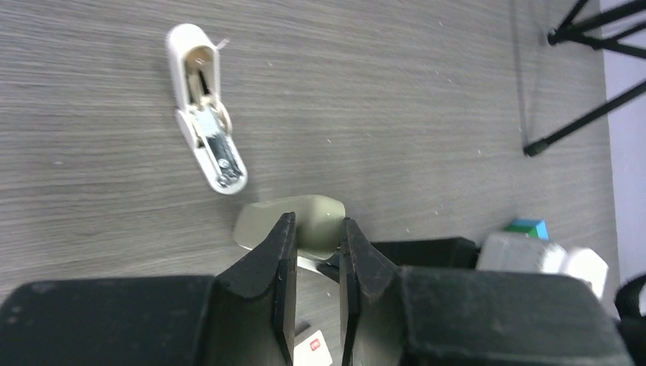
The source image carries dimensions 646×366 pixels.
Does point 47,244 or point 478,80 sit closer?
point 47,244

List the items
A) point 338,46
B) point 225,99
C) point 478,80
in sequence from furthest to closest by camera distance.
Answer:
point 478,80
point 338,46
point 225,99

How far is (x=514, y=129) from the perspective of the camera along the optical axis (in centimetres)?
43.1

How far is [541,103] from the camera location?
1.538 feet

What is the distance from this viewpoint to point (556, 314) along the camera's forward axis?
32 millimetres

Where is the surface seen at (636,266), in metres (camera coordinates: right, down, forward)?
(0.556, 0.147, 0.578)

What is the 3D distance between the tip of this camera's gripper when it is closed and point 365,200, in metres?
0.162

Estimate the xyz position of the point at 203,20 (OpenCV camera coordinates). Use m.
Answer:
(-0.088, -0.119, 0.239)

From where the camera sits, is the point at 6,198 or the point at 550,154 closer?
the point at 6,198

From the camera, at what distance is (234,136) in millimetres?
247

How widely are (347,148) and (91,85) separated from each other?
0.194 meters

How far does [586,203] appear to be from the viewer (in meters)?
0.526

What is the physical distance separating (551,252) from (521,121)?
0.389 m

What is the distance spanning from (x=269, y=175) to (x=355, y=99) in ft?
0.364

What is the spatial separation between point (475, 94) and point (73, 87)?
39.2 centimetres

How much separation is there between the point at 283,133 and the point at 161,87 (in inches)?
3.68

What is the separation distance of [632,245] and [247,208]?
2.298 ft

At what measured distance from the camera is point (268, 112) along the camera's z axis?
0.261m

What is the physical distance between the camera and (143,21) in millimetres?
219

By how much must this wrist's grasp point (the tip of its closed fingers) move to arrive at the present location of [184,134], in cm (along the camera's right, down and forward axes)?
(-9.2, -5.2, 7.7)

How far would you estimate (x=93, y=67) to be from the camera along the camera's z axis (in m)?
0.204

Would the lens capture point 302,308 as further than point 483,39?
No

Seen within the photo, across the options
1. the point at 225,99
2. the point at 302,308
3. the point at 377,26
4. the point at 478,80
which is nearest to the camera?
the point at 225,99

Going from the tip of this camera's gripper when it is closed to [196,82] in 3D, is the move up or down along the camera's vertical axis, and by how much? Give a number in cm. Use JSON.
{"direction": "up", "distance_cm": 7.6}

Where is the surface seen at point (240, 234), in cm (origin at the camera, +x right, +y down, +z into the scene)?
(-5.9, 3.7, 23.6)

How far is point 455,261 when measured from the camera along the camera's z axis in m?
0.172

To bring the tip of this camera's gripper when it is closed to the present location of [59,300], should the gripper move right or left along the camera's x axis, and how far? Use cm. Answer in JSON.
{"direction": "left", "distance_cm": 2.3}
